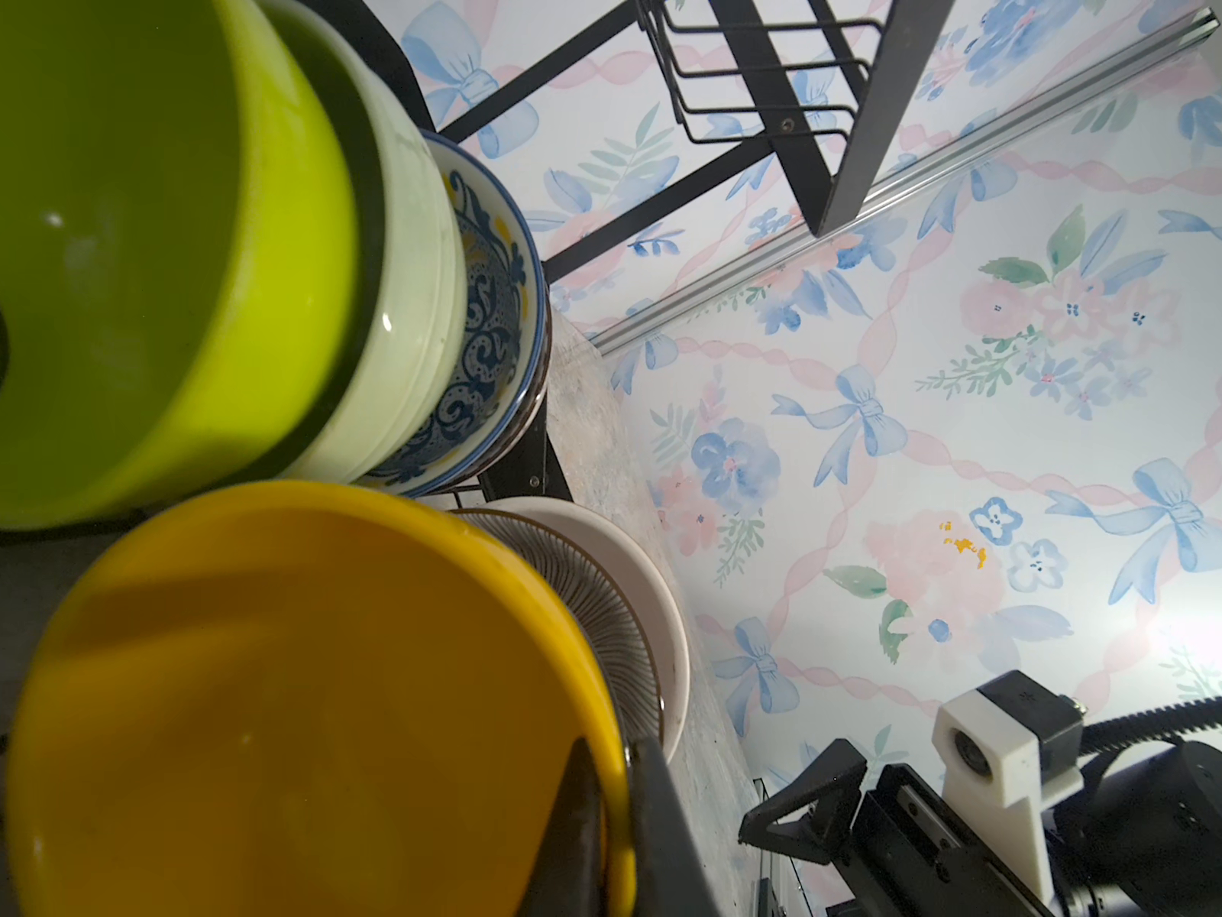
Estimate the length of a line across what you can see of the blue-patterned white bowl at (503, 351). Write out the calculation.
Real size ≈ 9.3 cm
Opposite edges: (446, 485), (495, 179)
Apparent size = sqrt((495 - 446)^2 + (485 - 179)^2) = 310 px
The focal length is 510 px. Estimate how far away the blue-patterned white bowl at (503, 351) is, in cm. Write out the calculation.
Depth = focal length * real size / apparent size = 510 * 9.3 / 310 = 15.3 cm
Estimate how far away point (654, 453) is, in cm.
86.1
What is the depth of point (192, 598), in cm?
9.5
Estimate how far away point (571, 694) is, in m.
0.078
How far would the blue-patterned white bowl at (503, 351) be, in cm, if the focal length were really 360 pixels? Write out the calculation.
Depth = focal length * real size / apparent size = 360 * 9.3 / 310 = 10.8 cm
